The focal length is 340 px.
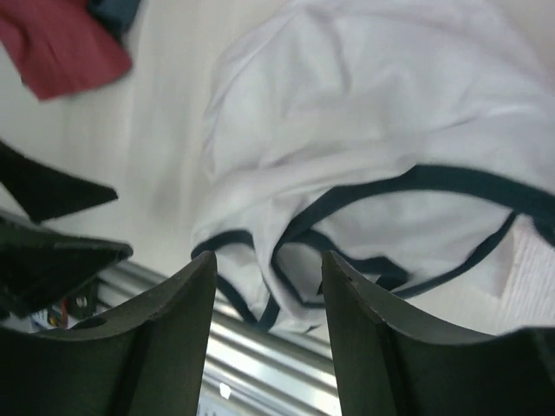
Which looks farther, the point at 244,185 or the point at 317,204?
the point at 244,185

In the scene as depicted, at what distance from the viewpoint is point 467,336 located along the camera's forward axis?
0.201 ft

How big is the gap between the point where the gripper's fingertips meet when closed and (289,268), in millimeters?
145

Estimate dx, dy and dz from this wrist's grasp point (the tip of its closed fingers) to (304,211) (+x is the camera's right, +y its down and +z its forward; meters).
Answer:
(0.024, -0.020, 0.110)

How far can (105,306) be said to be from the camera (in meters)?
0.454

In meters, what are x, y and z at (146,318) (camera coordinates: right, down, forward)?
(-0.029, 0.024, 0.075)

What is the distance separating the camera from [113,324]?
0.230ft

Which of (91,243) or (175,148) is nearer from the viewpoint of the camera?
(91,243)

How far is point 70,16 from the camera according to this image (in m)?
0.347

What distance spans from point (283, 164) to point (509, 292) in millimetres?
195

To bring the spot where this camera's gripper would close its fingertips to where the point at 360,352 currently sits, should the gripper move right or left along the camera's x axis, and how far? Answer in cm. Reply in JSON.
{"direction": "right", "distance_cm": 2.5}

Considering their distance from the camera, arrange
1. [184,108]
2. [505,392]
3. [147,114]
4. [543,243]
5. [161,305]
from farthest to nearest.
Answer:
1. [147,114]
2. [184,108]
3. [543,243]
4. [161,305]
5. [505,392]

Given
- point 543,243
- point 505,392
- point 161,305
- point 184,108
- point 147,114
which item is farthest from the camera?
point 147,114

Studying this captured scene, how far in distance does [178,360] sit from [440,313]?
0.801 feet

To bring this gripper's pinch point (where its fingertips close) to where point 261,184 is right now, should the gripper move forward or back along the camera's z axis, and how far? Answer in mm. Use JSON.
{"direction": "forward", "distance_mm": 129}

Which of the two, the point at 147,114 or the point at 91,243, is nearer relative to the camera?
the point at 91,243

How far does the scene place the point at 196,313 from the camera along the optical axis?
105mm

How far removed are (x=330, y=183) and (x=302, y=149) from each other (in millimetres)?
40

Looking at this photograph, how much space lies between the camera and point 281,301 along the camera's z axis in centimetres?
29.7

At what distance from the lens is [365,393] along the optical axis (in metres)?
0.081

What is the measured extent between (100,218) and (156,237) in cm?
10.2

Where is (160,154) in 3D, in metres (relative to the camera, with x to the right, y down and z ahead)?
(-0.133, -0.064, 0.387)

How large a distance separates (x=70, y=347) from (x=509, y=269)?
0.932 feet

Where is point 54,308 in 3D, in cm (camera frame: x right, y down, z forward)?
(-31.8, 13.9, 47.9)

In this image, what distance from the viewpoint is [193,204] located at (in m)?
0.371

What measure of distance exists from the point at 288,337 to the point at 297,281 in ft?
0.259

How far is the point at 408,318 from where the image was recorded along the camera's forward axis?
0.078 metres
